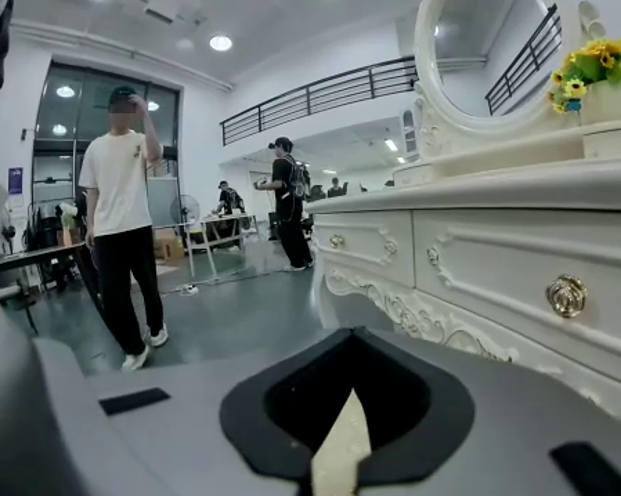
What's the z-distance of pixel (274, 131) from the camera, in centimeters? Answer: 478.2 centimeters.
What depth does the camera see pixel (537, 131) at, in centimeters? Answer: 25.3 centimeters.
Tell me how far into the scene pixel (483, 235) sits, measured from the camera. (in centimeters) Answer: 16.5 centimeters.
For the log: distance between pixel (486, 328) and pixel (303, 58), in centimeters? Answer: 613.3 centimeters.
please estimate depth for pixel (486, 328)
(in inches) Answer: 6.9 inches.
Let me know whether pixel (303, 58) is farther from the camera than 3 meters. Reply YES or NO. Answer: YES.
